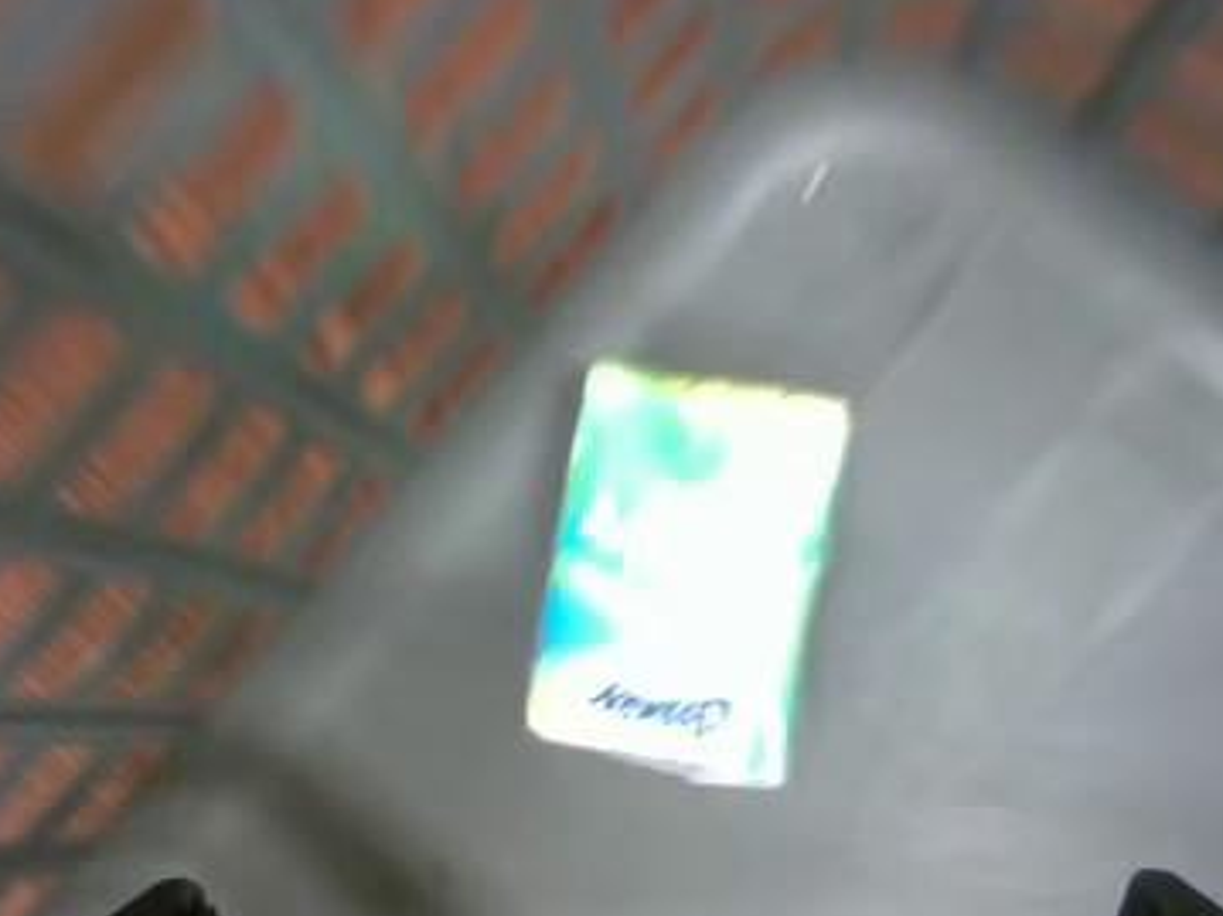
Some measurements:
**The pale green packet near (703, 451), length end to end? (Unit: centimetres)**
7.6

